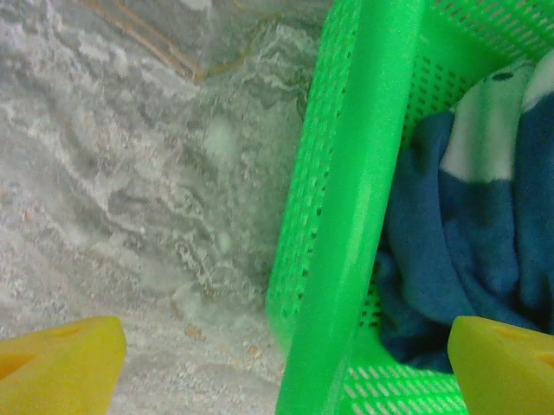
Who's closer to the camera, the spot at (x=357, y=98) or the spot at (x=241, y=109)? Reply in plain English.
The spot at (x=357, y=98), it seems.
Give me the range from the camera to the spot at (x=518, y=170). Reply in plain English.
The camera is 15.1 centimetres from the spot at (x=518, y=170).
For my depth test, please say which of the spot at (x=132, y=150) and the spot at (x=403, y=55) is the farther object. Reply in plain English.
Farther: the spot at (x=132, y=150)
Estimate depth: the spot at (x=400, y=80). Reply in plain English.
Around 7.7 centimetres.
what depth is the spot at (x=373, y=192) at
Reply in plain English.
7.6 centimetres or so.
